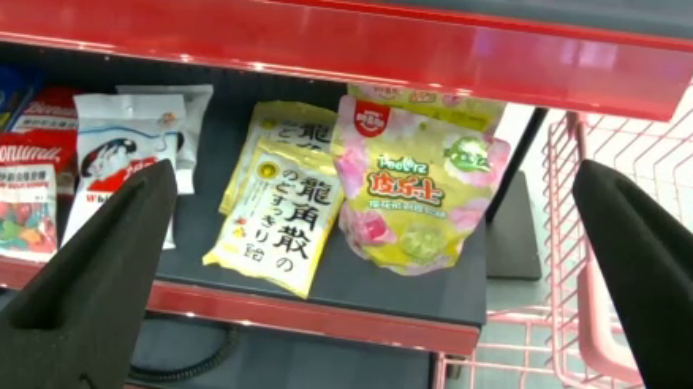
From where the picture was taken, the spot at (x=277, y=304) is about 61.3 centimetres away.
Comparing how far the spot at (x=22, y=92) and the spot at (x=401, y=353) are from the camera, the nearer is the spot at (x=22, y=92).
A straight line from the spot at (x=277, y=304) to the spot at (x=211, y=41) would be 41.5 centimetres long.
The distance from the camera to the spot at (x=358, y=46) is 25.2 centimetres.
